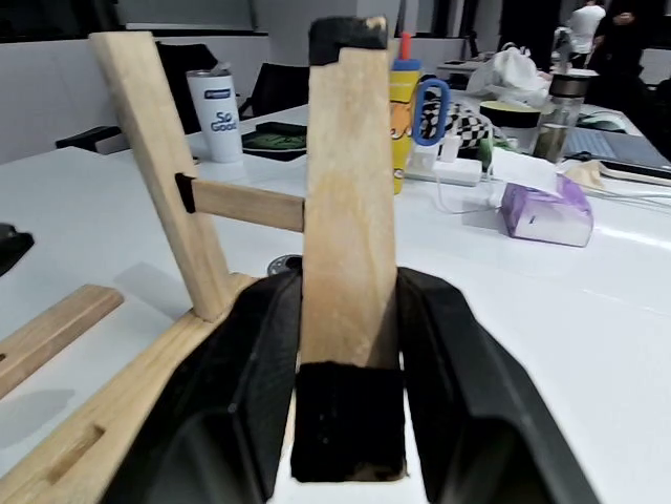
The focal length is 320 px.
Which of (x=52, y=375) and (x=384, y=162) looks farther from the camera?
(x=52, y=375)

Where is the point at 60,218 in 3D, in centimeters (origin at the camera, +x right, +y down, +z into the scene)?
(-42.3, -7.0, 47.6)

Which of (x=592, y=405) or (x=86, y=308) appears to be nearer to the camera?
(x=592, y=405)

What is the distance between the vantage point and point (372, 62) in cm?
10.6

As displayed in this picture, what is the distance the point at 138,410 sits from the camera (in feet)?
0.70

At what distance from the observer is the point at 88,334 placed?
29.7 centimetres

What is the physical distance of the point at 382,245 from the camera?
0.09m

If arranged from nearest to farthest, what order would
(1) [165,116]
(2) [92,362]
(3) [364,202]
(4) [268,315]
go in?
(4) [268,315], (3) [364,202], (1) [165,116], (2) [92,362]

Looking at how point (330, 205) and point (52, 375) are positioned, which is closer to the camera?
point (330, 205)

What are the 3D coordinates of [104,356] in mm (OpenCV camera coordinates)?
(-207, 79, 277)

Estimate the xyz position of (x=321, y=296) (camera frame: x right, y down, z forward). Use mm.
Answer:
(-6, 9, 88)

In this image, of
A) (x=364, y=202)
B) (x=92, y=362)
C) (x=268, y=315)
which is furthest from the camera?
(x=92, y=362)

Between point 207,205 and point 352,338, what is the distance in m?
0.20

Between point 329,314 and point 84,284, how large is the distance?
39.3 cm

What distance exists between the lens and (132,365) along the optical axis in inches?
9.57

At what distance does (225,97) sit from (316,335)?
70.3 centimetres

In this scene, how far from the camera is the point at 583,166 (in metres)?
0.65

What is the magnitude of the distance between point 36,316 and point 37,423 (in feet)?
0.45

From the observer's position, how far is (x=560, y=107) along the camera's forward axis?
59.9 centimetres

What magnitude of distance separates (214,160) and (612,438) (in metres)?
0.78

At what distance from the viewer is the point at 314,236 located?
91 millimetres

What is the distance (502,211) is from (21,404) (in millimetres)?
618

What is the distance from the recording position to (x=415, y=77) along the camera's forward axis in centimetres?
48.0
